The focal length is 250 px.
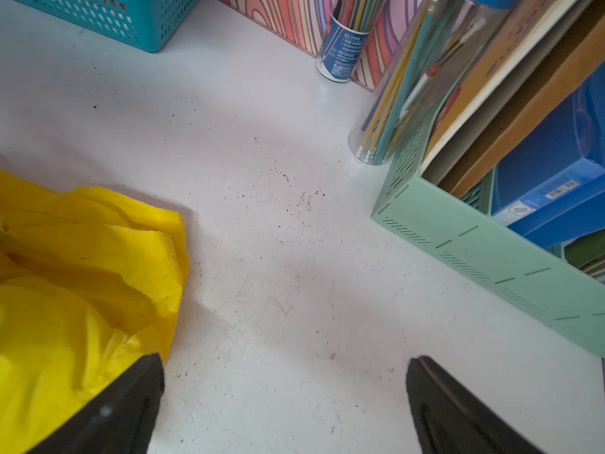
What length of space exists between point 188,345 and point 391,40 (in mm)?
483

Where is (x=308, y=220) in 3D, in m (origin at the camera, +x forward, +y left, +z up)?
(0.310, -0.007, 0.008)

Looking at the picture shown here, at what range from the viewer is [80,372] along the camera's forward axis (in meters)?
0.165

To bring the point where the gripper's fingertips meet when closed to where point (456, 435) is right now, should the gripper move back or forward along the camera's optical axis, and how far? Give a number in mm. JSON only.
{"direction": "back", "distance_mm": 20}

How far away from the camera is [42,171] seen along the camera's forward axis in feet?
0.826

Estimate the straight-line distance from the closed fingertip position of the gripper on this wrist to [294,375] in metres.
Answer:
0.167

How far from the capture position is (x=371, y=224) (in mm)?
332

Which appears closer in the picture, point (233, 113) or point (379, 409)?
point (379, 409)

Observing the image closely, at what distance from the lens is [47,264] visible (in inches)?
8.06

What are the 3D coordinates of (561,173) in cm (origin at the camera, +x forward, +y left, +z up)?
(21.1, -20.7, 4.0)

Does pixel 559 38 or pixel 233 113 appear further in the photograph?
pixel 233 113

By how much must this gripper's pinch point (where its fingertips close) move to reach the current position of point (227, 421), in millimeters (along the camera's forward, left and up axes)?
(119, 61, -104)

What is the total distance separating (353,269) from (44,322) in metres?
0.269

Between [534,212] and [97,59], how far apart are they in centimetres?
53.0

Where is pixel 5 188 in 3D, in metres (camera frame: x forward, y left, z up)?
(0.208, 0.255, 0.031)

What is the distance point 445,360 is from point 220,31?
53.1 cm

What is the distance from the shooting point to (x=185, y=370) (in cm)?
22.0

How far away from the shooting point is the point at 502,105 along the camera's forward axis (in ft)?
0.626

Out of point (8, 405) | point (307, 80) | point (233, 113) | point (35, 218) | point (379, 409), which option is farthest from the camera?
point (307, 80)

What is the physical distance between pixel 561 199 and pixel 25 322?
1.377 feet

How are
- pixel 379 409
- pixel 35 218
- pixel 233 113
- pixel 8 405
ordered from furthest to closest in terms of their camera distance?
pixel 233 113 → pixel 379 409 → pixel 35 218 → pixel 8 405

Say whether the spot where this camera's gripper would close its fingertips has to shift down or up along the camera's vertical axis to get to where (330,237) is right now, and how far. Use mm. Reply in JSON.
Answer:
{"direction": "up", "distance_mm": 39}

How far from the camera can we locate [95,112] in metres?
0.293

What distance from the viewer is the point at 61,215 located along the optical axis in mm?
215

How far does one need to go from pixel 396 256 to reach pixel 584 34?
0.223m

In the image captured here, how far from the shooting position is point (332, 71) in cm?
41.3

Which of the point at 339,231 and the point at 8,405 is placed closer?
the point at 8,405
